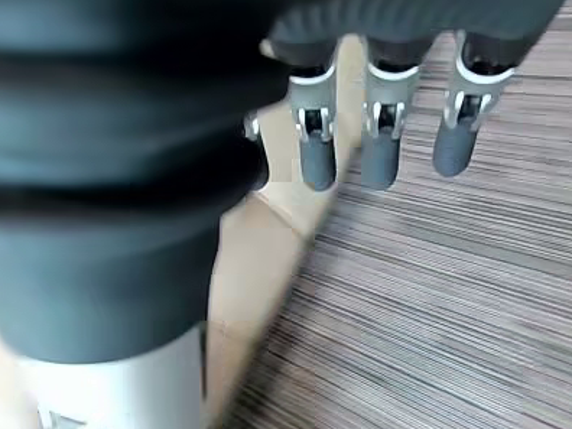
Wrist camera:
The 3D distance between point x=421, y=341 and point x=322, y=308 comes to 166 mm.
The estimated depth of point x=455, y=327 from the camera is 619 mm.
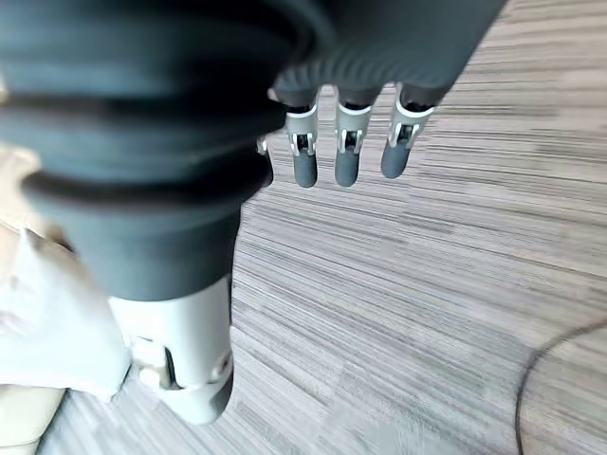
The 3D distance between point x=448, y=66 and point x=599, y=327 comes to 608 mm.
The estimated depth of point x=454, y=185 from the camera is 649 mm.
